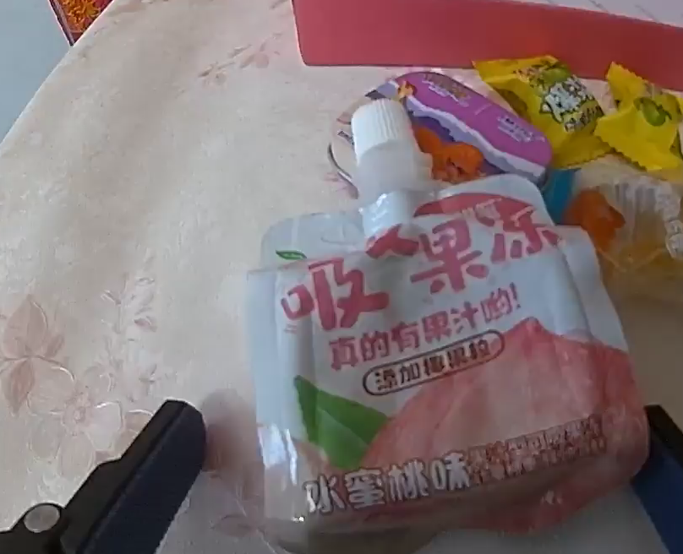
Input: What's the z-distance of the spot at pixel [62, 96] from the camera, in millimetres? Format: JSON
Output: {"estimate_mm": 191}
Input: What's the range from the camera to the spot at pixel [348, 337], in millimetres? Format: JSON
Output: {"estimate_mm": 94}
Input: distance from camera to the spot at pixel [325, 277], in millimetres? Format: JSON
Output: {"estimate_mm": 98}
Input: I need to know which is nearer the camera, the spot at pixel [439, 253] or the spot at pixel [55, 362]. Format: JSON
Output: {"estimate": "spot at pixel [439, 253]"}
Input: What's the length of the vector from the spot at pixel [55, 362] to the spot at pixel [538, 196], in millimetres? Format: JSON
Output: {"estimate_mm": 133}
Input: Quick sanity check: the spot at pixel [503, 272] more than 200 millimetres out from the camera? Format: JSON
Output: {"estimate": false}
